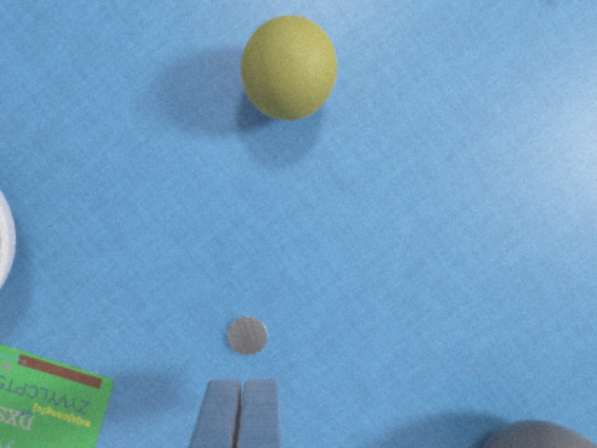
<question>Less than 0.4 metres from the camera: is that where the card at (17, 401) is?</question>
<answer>Yep</answer>
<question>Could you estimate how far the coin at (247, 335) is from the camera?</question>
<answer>Somewhere near 0.186 metres.</answer>
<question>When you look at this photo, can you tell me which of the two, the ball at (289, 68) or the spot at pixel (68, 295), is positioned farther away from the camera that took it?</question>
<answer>The spot at pixel (68, 295) is the farther one.</answer>
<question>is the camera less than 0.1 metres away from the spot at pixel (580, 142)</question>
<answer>Nope</answer>
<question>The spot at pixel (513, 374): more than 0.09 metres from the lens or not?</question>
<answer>Yep</answer>
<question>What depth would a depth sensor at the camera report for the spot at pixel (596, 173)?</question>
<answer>Estimated at 0.196 metres.</answer>
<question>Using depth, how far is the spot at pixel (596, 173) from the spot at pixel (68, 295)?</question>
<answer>0.263 metres or so.</answer>
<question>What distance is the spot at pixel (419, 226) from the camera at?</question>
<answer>Looks like 0.191 metres.</answer>
